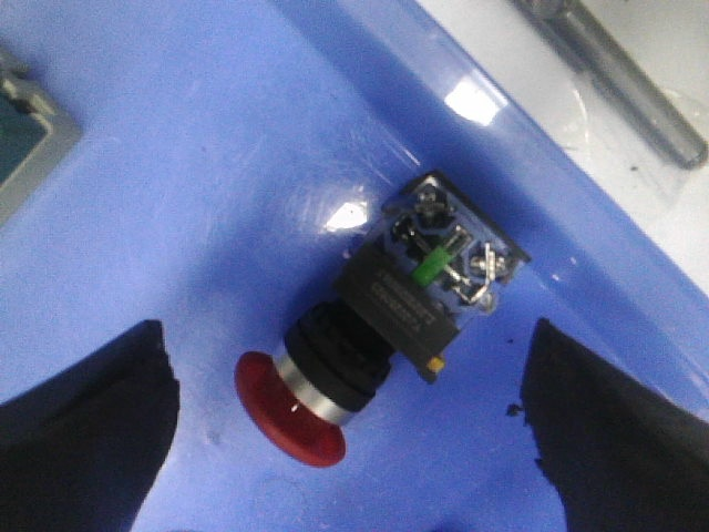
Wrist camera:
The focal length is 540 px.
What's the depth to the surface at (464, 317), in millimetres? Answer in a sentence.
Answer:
Measured from the camera, the surface at (464, 317) is 136 mm away.
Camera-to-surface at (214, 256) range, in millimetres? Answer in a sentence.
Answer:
In camera coordinates, the surface at (214, 256) has a depth of 171 mm.
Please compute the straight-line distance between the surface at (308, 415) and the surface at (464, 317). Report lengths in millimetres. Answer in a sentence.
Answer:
Going straight from the surface at (308, 415) to the surface at (464, 317) covers 46 mm.
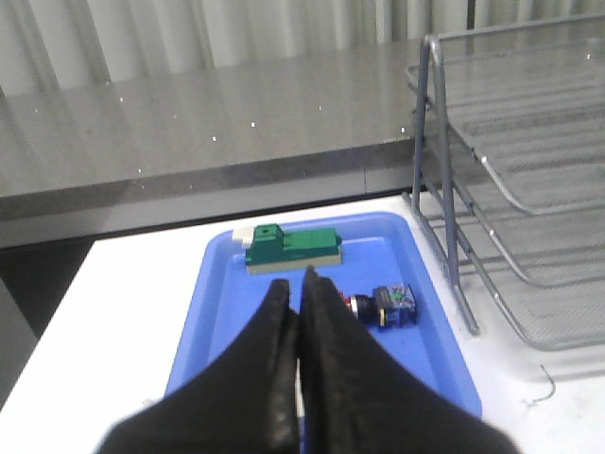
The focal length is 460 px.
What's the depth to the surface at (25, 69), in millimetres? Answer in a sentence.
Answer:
Measured from the camera, the surface at (25, 69) is 1214 mm away.
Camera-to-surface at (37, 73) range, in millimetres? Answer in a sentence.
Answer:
In camera coordinates, the surface at (37, 73) has a depth of 1235 mm.
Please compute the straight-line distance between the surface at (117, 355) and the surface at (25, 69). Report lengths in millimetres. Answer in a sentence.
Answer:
Going straight from the surface at (117, 355) to the surface at (25, 69) covers 1023 mm.
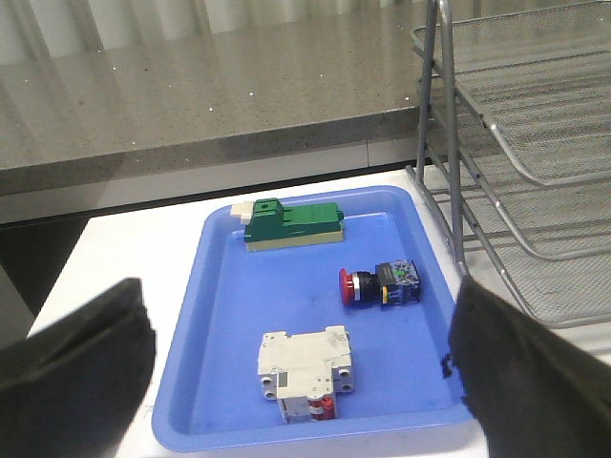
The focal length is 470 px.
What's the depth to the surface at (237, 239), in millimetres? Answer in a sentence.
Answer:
Measured from the camera, the surface at (237, 239) is 592 mm away.
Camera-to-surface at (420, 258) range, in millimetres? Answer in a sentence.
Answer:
In camera coordinates, the surface at (420, 258) has a depth of 481 mm.
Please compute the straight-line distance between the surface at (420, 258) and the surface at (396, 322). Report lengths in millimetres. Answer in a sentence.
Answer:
Going straight from the surface at (420, 258) to the surface at (396, 322) covers 73 mm.
